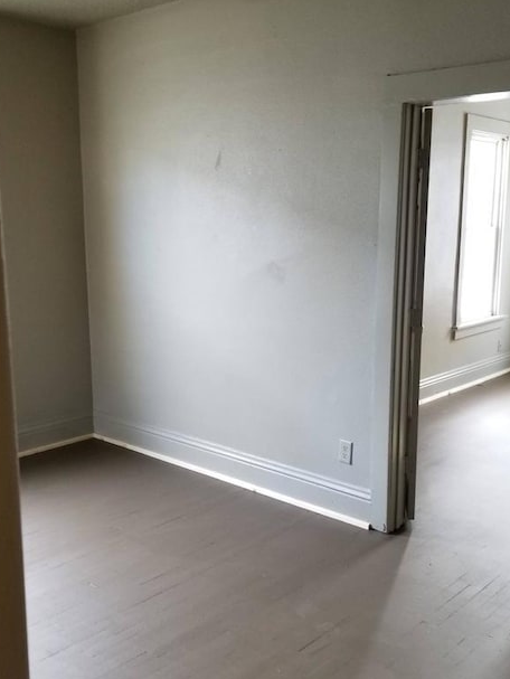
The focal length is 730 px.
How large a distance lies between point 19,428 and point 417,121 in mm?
2932

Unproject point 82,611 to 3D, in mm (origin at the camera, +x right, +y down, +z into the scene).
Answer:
(-653, 1027, 2732)

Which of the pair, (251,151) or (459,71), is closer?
(459,71)

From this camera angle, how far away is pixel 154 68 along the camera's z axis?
411 cm

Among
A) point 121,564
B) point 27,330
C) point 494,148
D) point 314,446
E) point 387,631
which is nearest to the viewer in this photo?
point 387,631

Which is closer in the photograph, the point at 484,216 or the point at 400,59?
the point at 400,59

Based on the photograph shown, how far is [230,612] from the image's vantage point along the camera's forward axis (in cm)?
271

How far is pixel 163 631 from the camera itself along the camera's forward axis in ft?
8.51

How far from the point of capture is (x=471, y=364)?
632 cm

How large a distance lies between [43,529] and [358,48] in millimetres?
2641

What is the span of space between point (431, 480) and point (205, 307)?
5.28ft

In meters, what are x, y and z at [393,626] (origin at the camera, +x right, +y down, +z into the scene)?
(0.50, 1.05, 2.63)

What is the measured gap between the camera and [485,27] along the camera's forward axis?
2.88 metres

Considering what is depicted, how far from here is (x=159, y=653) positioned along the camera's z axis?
2461 mm

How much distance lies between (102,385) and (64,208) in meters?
1.16

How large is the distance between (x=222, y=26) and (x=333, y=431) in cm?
212

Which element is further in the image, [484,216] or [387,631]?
[484,216]

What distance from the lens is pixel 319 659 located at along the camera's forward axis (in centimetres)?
243

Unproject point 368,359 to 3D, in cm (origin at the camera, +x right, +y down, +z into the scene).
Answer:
(53, 9, 340)

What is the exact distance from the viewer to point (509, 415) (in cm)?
541

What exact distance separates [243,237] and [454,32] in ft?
4.63

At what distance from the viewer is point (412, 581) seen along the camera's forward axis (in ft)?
9.72

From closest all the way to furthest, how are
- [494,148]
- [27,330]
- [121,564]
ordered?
[121,564] → [27,330] → [494,148]
